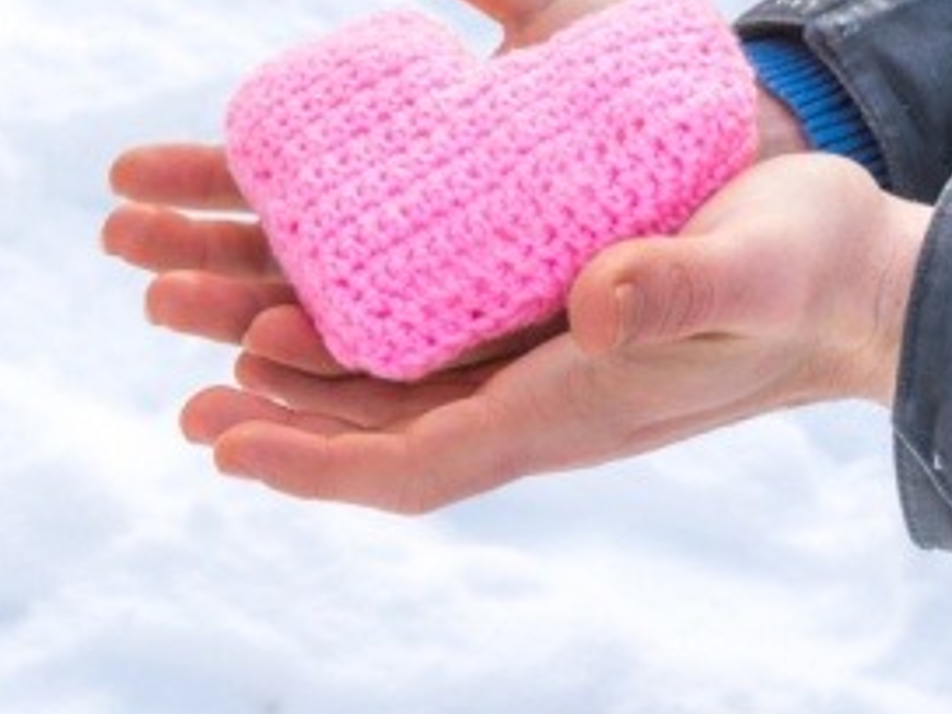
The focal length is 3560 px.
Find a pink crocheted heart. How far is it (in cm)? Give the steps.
Position in the image: (477, 169)
Opposite edges: (267, 232), (750, 85)
Apparent size = sqrt((750 - 267)**2 + (232 - 85)**2) = 505 px
Real size ~ 12.1 cm
Depth = focal length * real size / apparent size = 3560 * 12.1 / 505 = 85.3 cm
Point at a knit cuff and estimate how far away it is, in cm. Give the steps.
Position in the image: (817, 103)
Opposite edges: (754, 40), (883, 176)
Apparent size = sqrt((883 - 754)**2 + (176 - 40)**2) = 187 px
Real size ~ 4.9 cm
Depth = focal length * real size / apparent size = 3560 * 4.9 / 187 = 93.3 cm
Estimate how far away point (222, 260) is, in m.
0.912
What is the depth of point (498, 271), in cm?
83.9
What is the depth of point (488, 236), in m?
0.841
